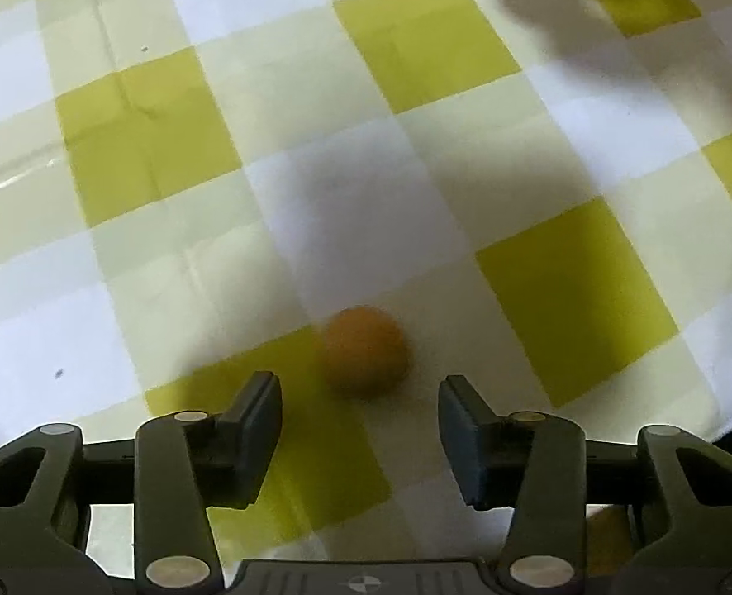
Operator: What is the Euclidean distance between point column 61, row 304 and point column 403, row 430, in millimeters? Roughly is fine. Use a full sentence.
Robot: As the crow flies, point column 61, row 304 to point column 403, row 430 is 112 millimetres.
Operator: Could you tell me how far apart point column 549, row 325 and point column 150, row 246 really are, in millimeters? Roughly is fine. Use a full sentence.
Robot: Between point column 549, row 325 and point column 150, row 246, the distance is 129 millimetres.
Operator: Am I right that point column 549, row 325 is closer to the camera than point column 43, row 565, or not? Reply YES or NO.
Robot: NO
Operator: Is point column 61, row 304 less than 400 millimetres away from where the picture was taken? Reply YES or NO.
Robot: YES
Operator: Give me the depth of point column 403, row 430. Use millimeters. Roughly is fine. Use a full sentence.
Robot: From the viewpoint of this photo, point column 403, row 430 is 181 millimetres away.
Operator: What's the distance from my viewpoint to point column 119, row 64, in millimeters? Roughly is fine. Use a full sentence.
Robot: The camera is separated from point column 119, row 64 by 202 millimetres.
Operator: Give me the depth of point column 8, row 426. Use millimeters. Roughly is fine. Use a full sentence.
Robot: The picture puts point column 8, row 426 at a depth of 165 millimetres.
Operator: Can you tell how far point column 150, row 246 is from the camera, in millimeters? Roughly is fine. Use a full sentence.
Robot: Point column 150, row 246 is at a depth of 186 millimetres.
